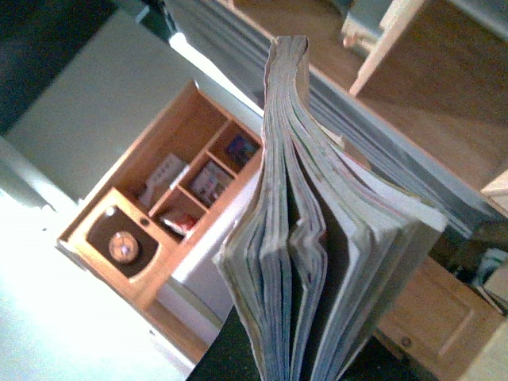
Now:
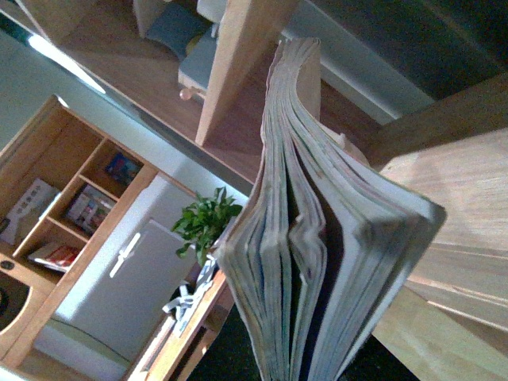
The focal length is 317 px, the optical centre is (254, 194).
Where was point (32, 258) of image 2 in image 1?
[163, 219]
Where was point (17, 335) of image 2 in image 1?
[147, 283]
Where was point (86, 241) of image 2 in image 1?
[206, 211]
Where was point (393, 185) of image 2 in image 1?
on the gripper
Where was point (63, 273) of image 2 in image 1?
[183, 236]
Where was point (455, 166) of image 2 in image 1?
out of view
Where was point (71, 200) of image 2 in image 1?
[196, 173]
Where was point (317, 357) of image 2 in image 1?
on the gripper
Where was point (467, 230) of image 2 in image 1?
out of view
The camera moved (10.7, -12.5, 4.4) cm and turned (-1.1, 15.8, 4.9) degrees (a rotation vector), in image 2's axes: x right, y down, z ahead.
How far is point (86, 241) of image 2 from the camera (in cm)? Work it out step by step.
Same point in image 1: (206, 211)
Lens distortion: small
Without the rotation = (206, 211) rotated by (1.1, -15.8, -4.9) degrees = (112, 214)
Shift in y = 214 - 241 = -27 px
Pixels from centre = 214 - 194 = 20 px
Depth = (focal length · move down - pixels from centre · move ahead) / shift = (317 · (-12.5) - 20 · 4.4) / (-27) = (-3962.5 - 88) / (-27) = -4050.5 / (-27) = 150.0 cm
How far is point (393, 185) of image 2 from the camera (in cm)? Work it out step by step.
Same point in image 1: it moves with the camera, so can't triangulate
Depth ≈ 6.7 cm
